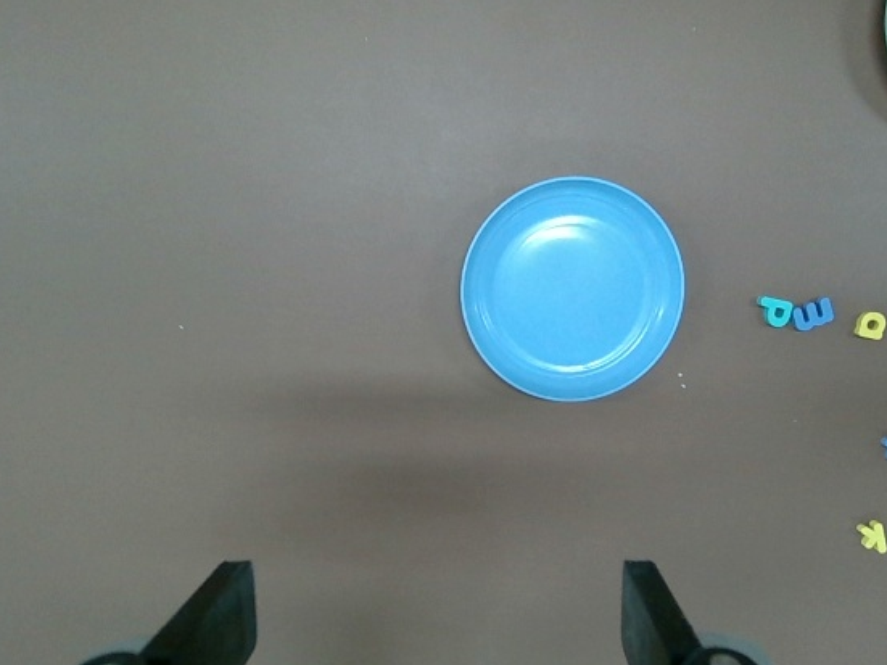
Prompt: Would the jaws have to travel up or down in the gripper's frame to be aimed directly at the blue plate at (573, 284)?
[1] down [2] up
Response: [2]

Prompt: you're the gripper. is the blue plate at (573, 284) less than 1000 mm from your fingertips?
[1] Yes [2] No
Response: [1]

